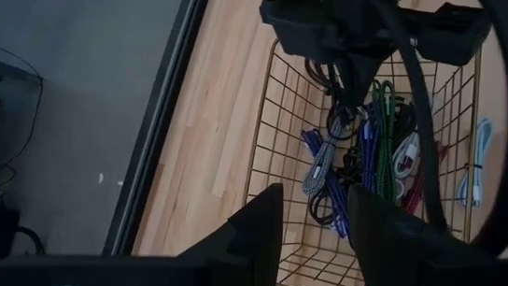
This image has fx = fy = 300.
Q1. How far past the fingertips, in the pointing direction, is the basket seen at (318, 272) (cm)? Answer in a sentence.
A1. To be level with the basket, the gripper must still advance 23.2 cm.

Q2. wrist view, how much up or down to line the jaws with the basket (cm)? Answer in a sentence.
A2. On the wrist cam picture, the basket is away from where the fingers aim, vertically, by 24.2 cm down.

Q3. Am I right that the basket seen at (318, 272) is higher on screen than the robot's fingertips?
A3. No.

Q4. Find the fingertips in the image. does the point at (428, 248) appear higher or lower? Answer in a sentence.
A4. The point at (428, 248) is lower in the image.

